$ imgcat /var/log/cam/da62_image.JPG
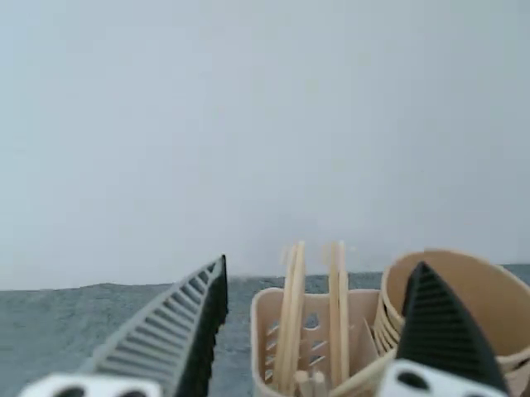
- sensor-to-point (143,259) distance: 441 mm
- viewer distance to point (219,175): 404 mm
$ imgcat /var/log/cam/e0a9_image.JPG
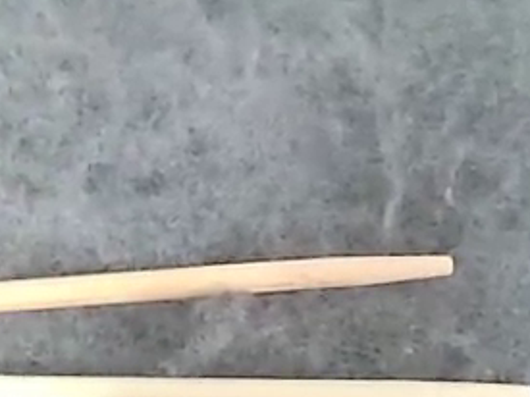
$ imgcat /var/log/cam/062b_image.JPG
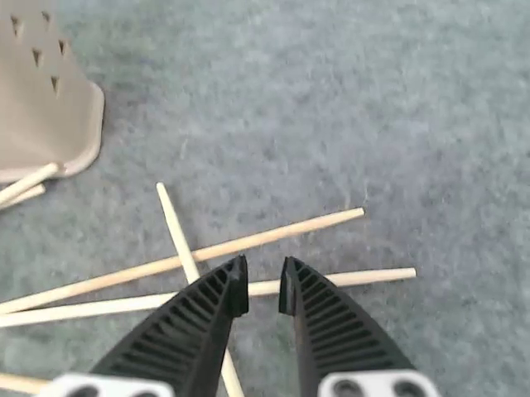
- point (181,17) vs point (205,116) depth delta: 44 mm
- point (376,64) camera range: 247 mm
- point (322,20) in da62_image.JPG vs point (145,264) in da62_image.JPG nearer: point (322,20) in da62_image.JPG
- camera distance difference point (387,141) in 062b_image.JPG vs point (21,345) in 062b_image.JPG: 51 mm
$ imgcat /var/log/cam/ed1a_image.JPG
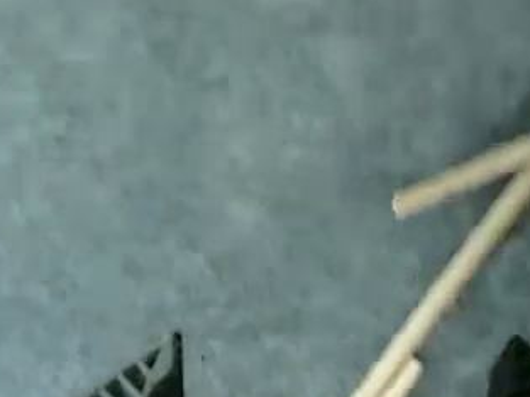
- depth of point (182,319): 236 mm
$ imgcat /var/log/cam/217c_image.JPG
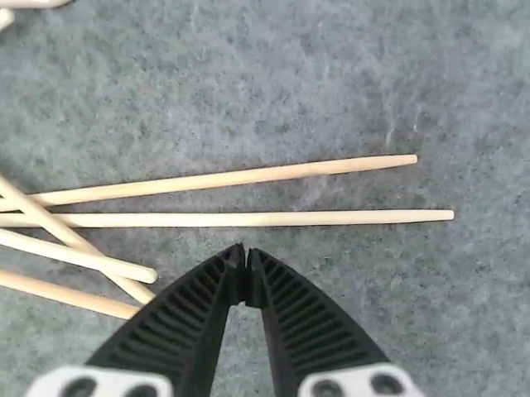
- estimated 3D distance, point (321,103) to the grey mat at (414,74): 41 mm
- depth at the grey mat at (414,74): 159 mm
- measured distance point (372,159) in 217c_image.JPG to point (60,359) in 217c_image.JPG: 151 mm
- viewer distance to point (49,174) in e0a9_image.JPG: 157 mm
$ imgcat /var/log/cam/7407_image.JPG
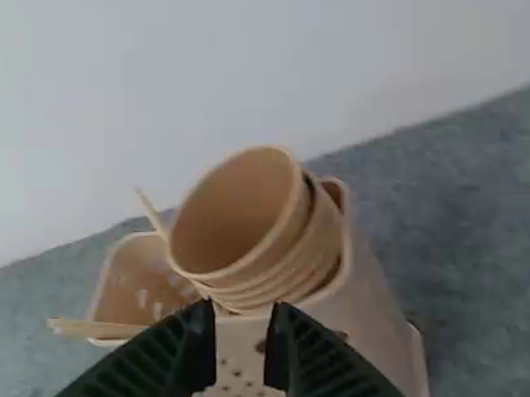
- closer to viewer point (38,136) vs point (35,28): point (35,28)
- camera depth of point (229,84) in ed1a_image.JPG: 244 mm
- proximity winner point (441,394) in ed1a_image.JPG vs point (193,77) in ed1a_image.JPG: point (441,394) in ed1a_image.JPG
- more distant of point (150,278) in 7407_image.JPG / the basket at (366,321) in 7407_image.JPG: point (150,278) in 7407_image.JPG
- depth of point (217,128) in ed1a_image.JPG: 243 mm
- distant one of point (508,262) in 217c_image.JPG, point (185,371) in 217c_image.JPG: point (508,262) in 217c_image.JPG
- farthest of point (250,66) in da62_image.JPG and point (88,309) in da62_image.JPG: point (88,309) in da62_image.JPG
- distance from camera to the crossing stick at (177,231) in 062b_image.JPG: 190 mm
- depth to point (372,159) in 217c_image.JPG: 156 mm
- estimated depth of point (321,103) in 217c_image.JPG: 158 mm
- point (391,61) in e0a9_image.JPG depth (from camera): 173 mm
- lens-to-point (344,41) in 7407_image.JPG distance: 466 mm
